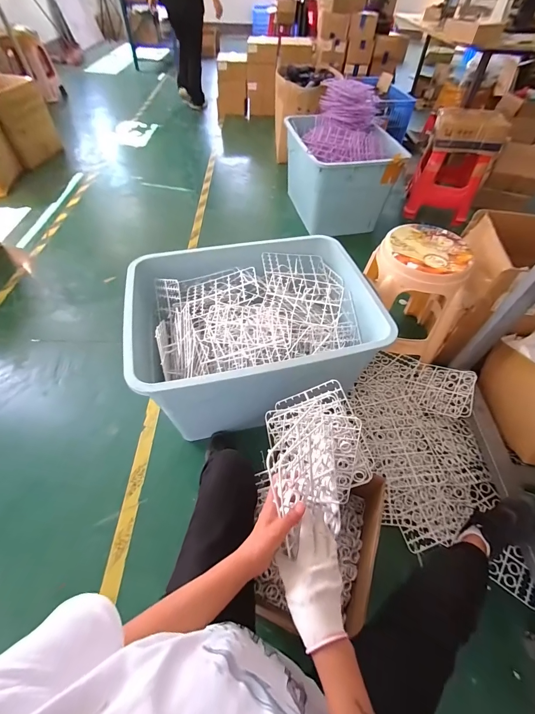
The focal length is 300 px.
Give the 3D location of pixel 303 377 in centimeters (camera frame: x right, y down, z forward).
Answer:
(14.9, 8.7, 126.9)

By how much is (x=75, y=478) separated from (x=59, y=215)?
5.676ft

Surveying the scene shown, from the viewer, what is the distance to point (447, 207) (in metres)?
2.076

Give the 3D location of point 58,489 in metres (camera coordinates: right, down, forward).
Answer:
(-0.761, 0.482, 1.107)

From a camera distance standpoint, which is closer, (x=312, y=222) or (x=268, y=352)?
(x=268, y=352)

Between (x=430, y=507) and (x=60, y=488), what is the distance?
1.267m

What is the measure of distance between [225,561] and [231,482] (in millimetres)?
143

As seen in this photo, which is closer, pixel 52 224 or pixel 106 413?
pixel 106 413

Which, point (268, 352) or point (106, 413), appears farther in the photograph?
point (106, 413)

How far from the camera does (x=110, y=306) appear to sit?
1536 millimetres

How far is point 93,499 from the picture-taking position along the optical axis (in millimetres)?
1146

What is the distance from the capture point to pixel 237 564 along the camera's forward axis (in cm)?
39.7

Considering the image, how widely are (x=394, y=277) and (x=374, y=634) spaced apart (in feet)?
2.955

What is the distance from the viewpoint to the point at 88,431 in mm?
1208

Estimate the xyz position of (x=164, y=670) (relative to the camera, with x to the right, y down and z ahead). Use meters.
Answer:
(-0.079, 0.240, 0.233)

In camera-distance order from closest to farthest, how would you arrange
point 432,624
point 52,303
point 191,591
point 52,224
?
1. point 191,591
2. point 432,624
3. point 52,303
4. point 52,224

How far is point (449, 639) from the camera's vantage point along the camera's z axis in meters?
0.491

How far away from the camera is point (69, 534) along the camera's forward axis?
1078 millimetres

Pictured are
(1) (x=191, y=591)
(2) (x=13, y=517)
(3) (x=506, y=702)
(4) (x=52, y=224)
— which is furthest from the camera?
(4) (x=52, y=224)

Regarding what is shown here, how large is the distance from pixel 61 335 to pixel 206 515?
1.263m

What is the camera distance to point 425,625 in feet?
1.688

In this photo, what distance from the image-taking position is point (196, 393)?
3.158 ft

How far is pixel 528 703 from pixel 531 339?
975 millimetres
